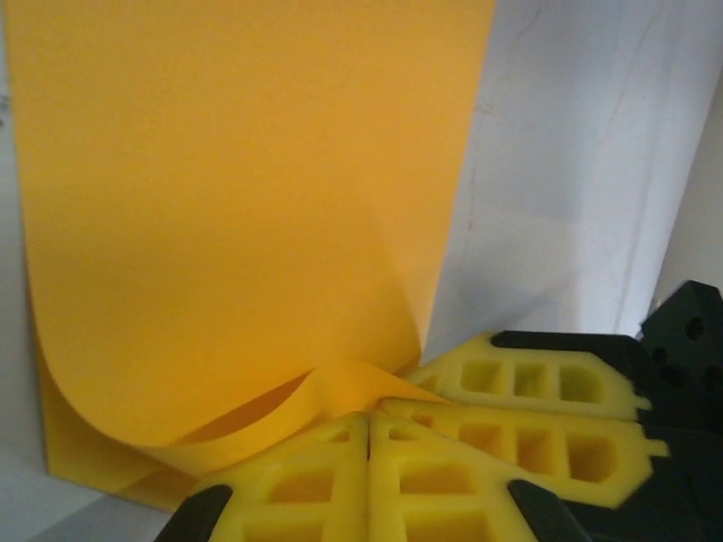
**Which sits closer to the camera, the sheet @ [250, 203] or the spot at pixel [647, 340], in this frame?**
The sheet @ [250, 203], it seems.

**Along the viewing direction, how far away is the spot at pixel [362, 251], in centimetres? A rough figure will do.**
Maybe 10 centimetres.

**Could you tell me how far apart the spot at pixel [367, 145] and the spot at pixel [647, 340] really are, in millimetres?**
Close to 106 millimetres.

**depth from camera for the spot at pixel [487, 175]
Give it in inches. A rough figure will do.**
That's 5 inches.

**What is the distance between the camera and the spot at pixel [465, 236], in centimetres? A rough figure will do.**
Roughly 14 centimetres.

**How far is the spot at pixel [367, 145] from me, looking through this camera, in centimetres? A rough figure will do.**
Roughly 10 centimetres from the viewpoint.

